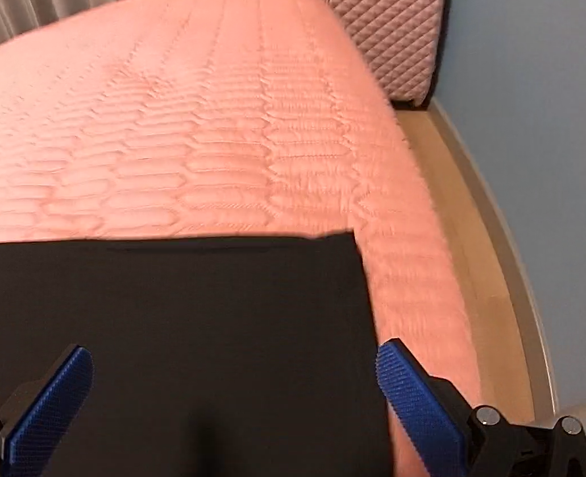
The range from the camera to the point at (x=216, y=137) is 28.0 cm.
Measured from the camera, the point at (x=346, y=151) is 27.0 cm away.
The photo places the point at (x=150, y=114) at a depth of 30.8 cm.
By my estimate, the point at (x=28, y=205) is 23.8 cm from the camera.
Comparing how far the point at (x=162, y=132) and the point at (x=393, y=391) are from the camera, the nearer is the point at (x=393, y=391).
The point at (x=352, y=35) is at a depth of 90.1 cm.
